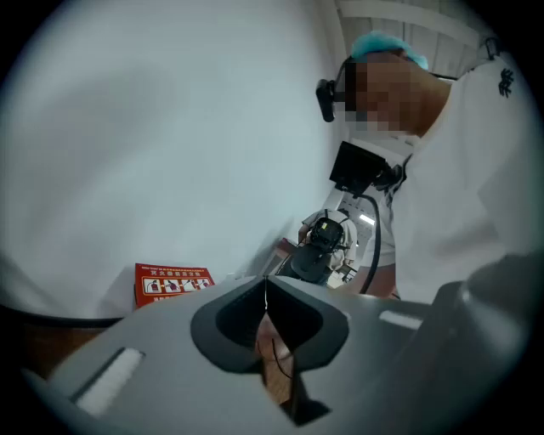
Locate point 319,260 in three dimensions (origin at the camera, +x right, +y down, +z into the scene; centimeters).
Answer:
(26.5, 24.7, 68.2)

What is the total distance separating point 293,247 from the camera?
39.59 inches

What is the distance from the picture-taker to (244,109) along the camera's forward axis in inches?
17.55

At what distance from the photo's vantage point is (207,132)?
39.6cm

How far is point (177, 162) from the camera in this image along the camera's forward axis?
1.213 feet

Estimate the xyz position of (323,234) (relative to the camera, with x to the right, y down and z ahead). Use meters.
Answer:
(0.293, 0.104, 0.705)

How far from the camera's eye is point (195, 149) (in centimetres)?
39.4

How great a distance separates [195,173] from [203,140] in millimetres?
129

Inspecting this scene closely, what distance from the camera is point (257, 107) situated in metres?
0.479

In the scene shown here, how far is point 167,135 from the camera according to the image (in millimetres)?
302

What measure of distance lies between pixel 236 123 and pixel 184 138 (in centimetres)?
22.2

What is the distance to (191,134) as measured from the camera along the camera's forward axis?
0.360 meters
